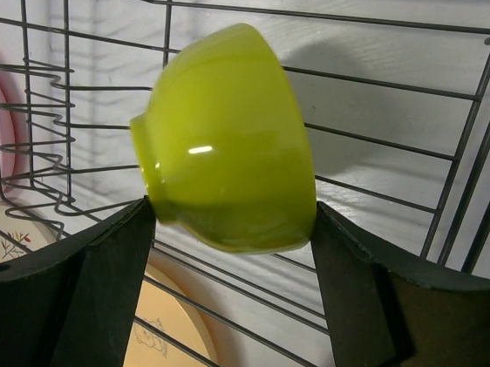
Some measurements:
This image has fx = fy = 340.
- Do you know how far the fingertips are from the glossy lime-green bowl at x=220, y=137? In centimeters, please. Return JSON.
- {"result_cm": 4.2}
